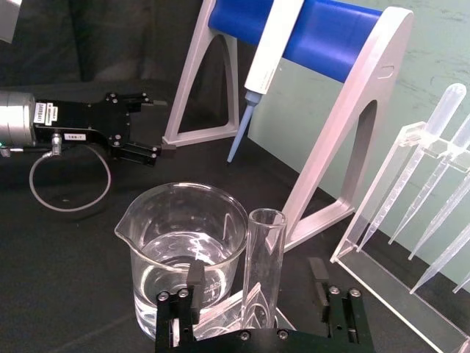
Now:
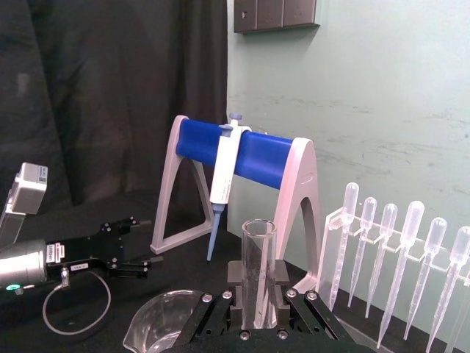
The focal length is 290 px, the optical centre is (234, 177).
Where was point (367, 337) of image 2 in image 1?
[397, 281]
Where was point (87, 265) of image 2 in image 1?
[84, 136]
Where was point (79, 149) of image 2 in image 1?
[91, 12]
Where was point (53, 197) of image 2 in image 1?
[58, 66]
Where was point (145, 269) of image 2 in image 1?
[154, 155]
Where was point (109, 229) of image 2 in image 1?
[115, 101]
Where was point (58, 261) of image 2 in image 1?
[48, 124]
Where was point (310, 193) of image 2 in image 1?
[381, 96]
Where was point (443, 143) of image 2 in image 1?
out of view
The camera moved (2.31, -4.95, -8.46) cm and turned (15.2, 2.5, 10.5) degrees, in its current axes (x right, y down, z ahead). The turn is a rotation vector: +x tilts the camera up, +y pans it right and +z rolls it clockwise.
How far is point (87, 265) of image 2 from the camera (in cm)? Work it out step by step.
Match in image 1: (84, 136)
Lens distortion: small
With the camera's turn undone = (84, 136) rotated by (-15.2, -2.5, -10.5) degrees = (68, 243)
Shift in y = 243 - 265 = -22 px
Pixels from centre = 243 - 177 = 66 px
Depth = (focal length * move down - pixels from centre * move ahead) / shift = (290 * (-4.95) - 66 * (-8.46)) / (-22) = (-1435.5 - (-558.36)) / (-22) = -877.14 / (-22) = 39.9 cm
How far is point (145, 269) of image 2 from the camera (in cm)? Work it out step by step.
Match in image 1: (154, 155)
Lens distortion: small
With the camera's turn undone = (154, 155) rotated by (-15.2, -2.5, -10.5) degrees = (143, 249)
Shift in y = 249 - 269 = -20 px
Pixels from centre = 249 - 177 = 72 px
Depth = (focal length * move down - pixels from centre * move ahead) / shift = (290 * (-4.95) - 72 * (-8.46)) / (-20) = (-1435.5 - (-609.12)) / (-20) = -826.38 / (-20) = 41.3 cm
